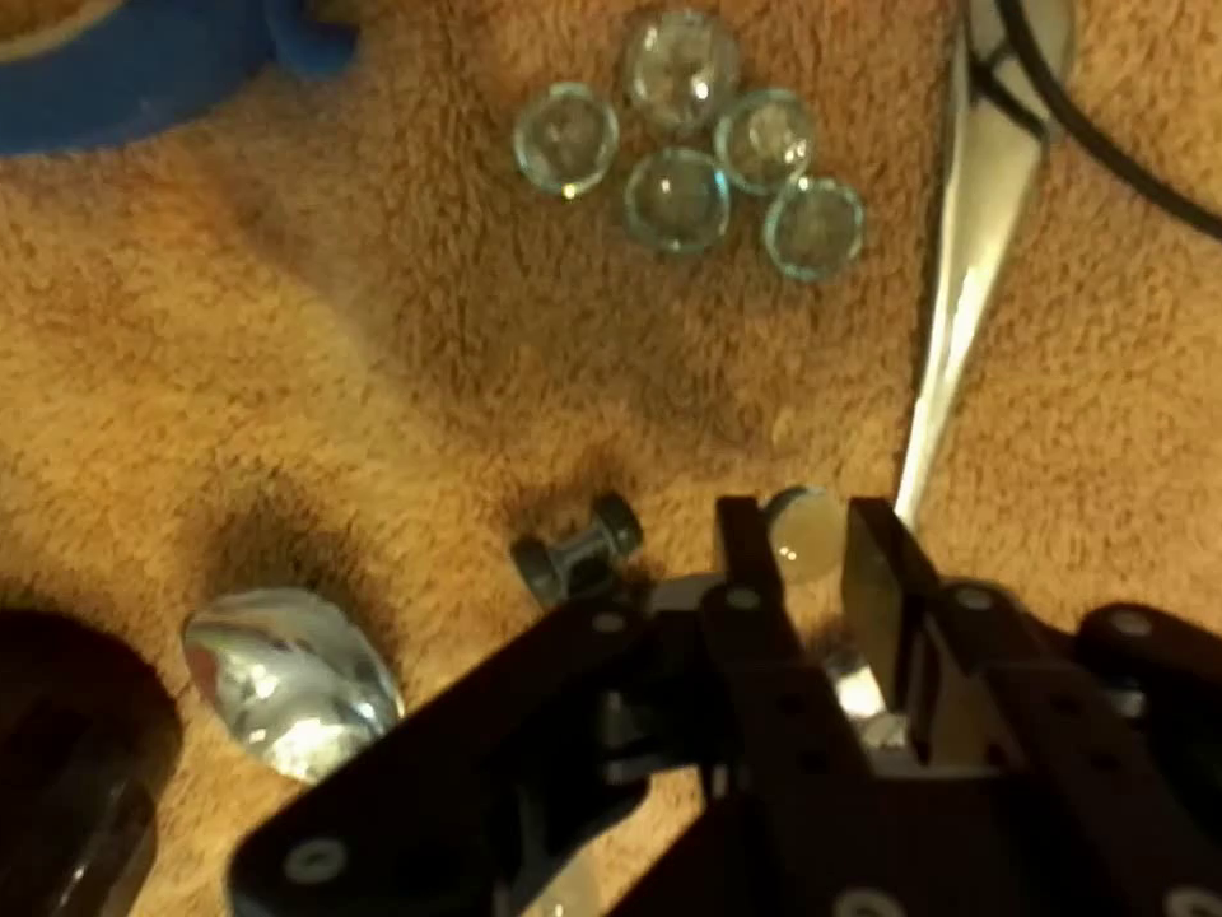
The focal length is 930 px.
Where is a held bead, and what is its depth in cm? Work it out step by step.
Pixel: (811, 536)
Opposite edges: (800, 486), (818, 578)
Apparent span = √((818 − 800)² + (578 − 486)²) = 94 px
True span ≈ 2.1 cm
Distance = focal length × true span ÷ apparent span = 930 × 2.1 ÷ 94 = 20.8 cm
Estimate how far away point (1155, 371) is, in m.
0.189
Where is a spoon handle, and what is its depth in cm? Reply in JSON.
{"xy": [971, 242], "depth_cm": 17.7}
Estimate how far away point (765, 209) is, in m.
0.174
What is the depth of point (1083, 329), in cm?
18.7
